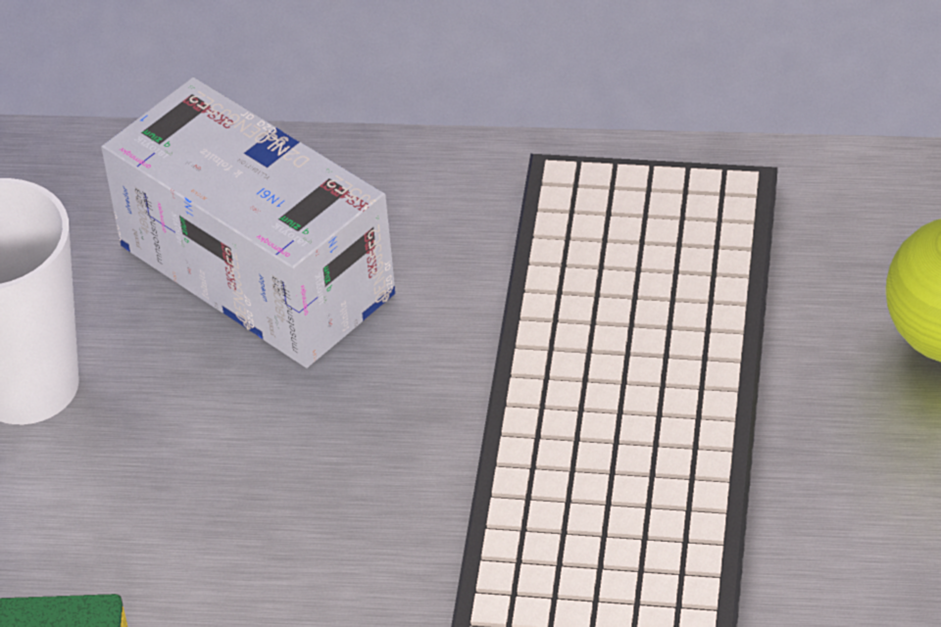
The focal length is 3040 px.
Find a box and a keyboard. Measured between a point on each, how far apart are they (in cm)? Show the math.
Box: pixel (251, 220), depth ≈ 149.0 cm
Keyboard: pixel (622, 399), depth ≈ 147.9 cm
Gap in the image plane ≈ 20.1 cm
Depth gap = 149.0 - 147.9 = 1.1 cm
Distance = √(gap in the image plane² + depth gap²) = √(20.1² + 1.1²) = 20.1 cm
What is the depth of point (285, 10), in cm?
293.5
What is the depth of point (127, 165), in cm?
152.4
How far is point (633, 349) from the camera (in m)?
1.497
